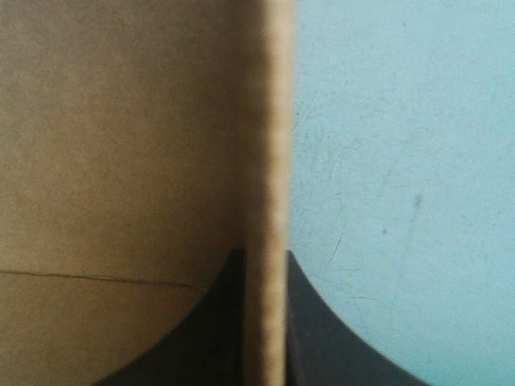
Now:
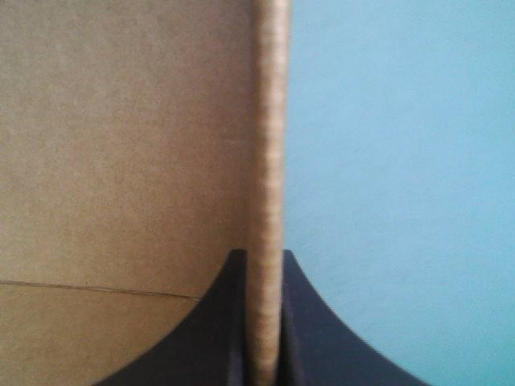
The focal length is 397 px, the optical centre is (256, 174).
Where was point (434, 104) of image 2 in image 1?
out of view
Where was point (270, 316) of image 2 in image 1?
moved
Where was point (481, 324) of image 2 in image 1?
out of view
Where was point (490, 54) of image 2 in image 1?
out of view
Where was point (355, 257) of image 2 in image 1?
[493, 200]
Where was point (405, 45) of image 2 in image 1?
out of view
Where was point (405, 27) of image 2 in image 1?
out of view
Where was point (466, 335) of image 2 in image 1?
out of view
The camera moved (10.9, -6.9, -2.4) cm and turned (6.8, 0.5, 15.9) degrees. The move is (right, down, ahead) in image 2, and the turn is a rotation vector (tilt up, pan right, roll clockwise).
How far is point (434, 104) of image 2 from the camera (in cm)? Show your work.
In image 1: out of view, so can't triangulate
Depth ≈ 38.7 cm
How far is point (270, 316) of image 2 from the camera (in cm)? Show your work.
In image 1: it moved, so can't triangulate
Depth ≈ 8.0 cm
